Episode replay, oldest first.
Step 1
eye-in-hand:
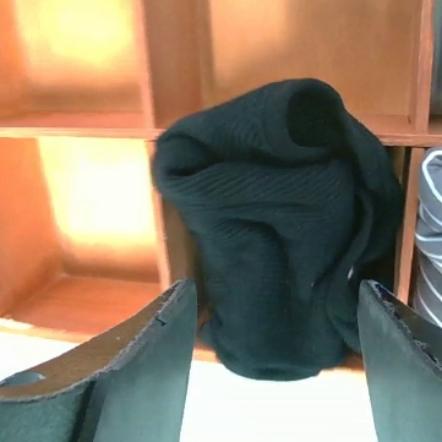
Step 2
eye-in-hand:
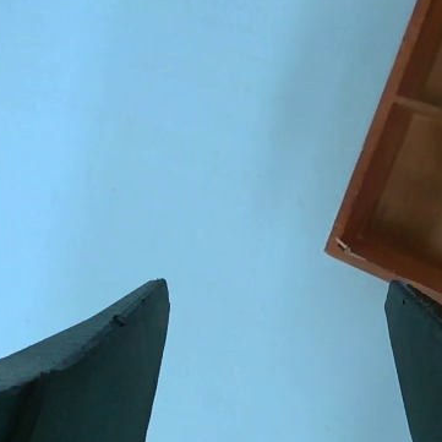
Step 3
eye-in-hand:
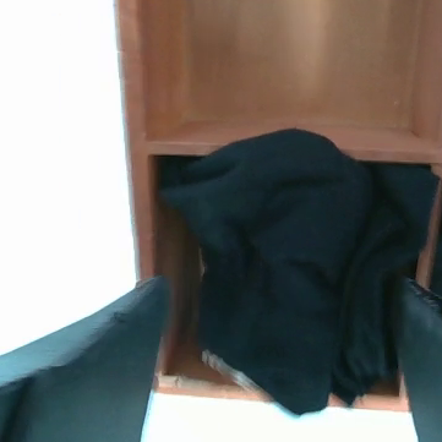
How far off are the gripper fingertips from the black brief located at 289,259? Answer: 10 millimetres
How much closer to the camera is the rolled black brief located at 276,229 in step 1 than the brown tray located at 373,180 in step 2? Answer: 117 millimetres
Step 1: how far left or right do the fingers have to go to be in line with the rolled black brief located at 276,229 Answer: right 1 millimetre
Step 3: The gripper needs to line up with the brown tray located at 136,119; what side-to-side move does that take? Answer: left 39 millimetres
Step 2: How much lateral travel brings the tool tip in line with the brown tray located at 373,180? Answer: right 56 millimetres
